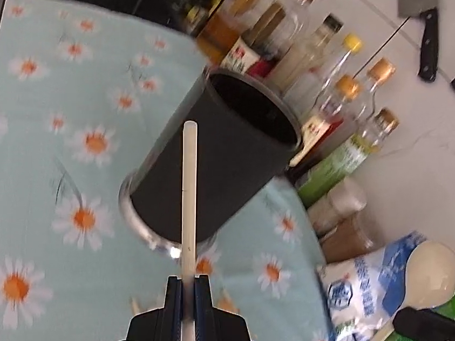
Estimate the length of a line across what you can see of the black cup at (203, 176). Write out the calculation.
Real span ≈ 18.0 cm
Opposite edges: (159, 237), (268, 87)
Span in pixels = √((268 - 159)² + (237 - 87)²) = 185 px
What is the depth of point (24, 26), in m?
0.43
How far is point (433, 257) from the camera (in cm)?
16.3
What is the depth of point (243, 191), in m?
0.28
